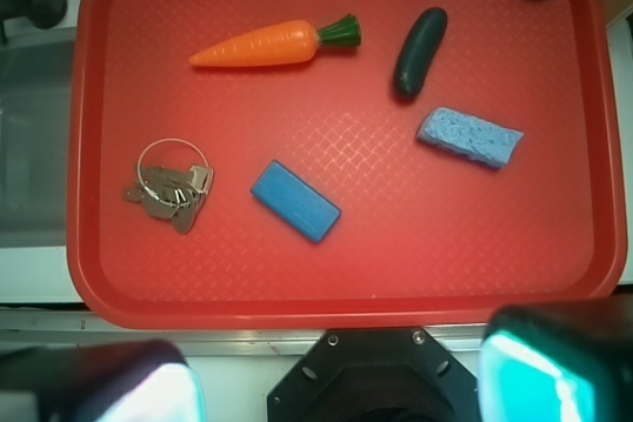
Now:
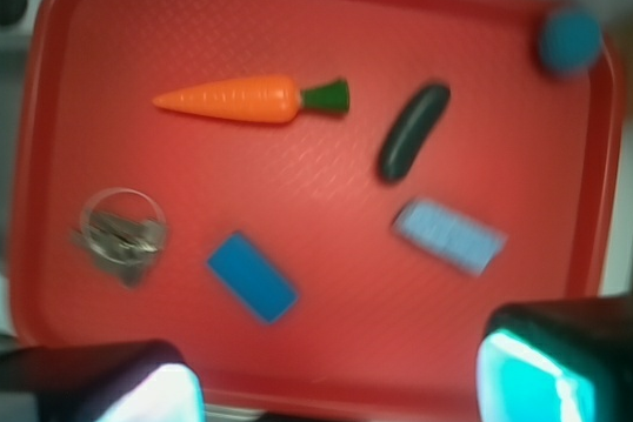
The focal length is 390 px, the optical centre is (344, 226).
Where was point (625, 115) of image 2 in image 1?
[605, 19]
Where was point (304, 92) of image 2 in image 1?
[320, 31]
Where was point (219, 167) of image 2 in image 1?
[253, 110]
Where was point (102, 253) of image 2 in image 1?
[153, 201]
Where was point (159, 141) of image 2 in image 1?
[197, 96]
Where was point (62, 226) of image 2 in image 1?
[115, 184]
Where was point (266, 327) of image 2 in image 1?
[313, 250]
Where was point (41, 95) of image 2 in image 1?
[89, 72]
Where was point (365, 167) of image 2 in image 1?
[382, 92]
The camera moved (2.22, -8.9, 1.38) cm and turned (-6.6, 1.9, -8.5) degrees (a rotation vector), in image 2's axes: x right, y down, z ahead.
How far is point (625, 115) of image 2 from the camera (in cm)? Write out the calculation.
Same point in image 1: (605, 19)
Lens distortion: too large to triangulate
Depth ≈ 26.2 cm
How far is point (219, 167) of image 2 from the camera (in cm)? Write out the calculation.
Same point in image 1: (253, 110)
Lens distortion: small
With the camera's turn undone = (253, 110) rotated by (6.6, -1.9, 8.5) degrees = (258, 44)
Parallax in y = 44 - 167 = -123 px
Pixels from centre = 44 - 226 = -182 px
Depth = (focal length * move down - pixels from centre * move ahead) / parallax = (390 * (-8.9) - (-182) * 1.38) / (-123) = (-3471 - (-251.16)) / (-123) = -3219.84 / (-123) = 26.2 cm
